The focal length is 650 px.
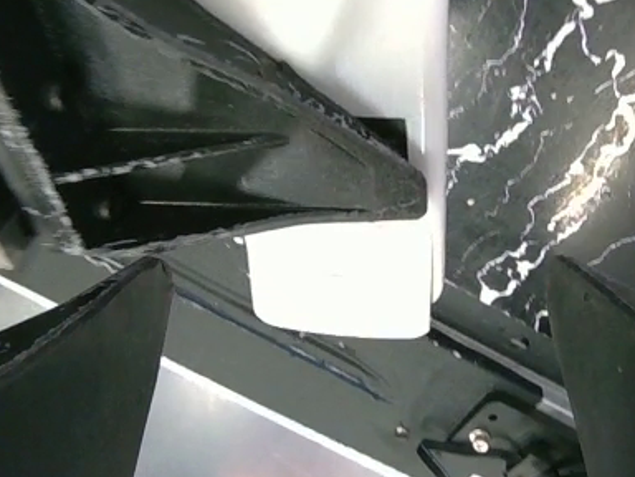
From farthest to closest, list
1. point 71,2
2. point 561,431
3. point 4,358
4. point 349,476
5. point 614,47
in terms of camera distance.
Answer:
1. point 349,476
2. point 561,431
3. point 614,47
4. point 71,2
5. point 4,358

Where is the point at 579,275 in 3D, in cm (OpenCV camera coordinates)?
(5.2, 0.7, 12.5)

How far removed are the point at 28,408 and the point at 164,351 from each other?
380 millimetres

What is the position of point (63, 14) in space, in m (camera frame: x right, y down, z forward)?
(-0.048, -0.043, 0.124)

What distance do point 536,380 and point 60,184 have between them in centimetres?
36.7

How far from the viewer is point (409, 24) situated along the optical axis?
4.73 inches

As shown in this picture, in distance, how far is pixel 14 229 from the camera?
0.475ft

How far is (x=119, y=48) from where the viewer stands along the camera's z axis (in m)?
0.128

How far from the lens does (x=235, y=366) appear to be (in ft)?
1.497

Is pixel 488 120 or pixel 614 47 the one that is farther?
pixel 488 120

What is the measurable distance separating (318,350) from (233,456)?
0.132 metres

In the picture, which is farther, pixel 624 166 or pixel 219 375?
pixel 219 375

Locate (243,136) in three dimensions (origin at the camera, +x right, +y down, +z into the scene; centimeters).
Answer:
(-1.6, -2.2, 13.9)

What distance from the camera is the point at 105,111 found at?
14.0cm

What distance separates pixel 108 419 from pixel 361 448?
15.18 inches

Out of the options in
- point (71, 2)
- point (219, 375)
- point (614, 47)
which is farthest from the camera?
point (219, 375)

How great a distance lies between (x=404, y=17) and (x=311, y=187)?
1.74 inches

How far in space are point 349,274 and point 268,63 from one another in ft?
0.205

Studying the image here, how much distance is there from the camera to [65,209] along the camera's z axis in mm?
141

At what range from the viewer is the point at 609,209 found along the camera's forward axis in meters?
0.343

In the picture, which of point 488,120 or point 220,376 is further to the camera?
point 220,376

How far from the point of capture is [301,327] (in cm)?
18.2

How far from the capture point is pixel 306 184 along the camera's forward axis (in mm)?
146
